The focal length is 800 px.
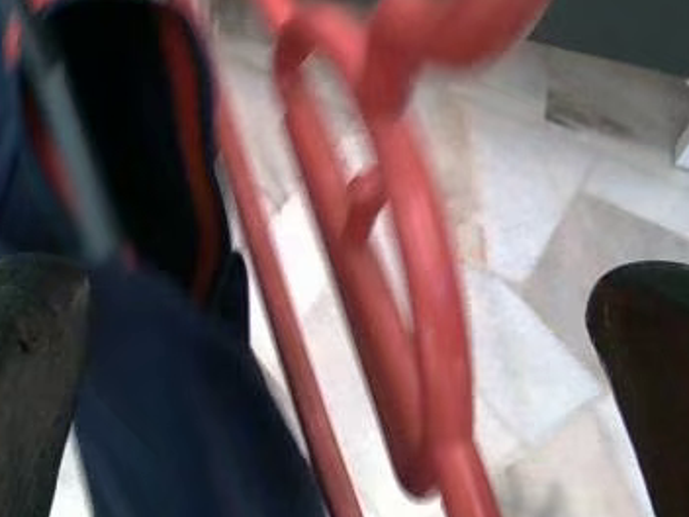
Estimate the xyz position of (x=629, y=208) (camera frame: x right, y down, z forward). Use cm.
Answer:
(36.1, -6.4, 104.0)

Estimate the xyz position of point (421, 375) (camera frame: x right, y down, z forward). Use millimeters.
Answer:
(11, 17, 115)

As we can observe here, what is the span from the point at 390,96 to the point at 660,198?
101.6 cm

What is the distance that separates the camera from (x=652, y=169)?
1070 millimetres

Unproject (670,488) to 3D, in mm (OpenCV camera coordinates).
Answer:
(35, 24, 88)

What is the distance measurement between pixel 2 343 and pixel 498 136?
105.0cm

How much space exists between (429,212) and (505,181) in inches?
37.61

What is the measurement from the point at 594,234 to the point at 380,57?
37.64 inches

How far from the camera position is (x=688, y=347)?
3.29 inches

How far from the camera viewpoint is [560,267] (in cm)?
99.3

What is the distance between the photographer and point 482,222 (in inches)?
39.97

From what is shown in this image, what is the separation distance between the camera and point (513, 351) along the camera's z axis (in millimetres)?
938

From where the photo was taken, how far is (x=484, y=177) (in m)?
1.046

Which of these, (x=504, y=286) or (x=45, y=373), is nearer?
(x=45, y=373)

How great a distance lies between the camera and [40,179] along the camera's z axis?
0.148 metres

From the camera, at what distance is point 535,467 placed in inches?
34.62

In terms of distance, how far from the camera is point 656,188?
41.56 inches

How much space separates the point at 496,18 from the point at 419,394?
0.054 m
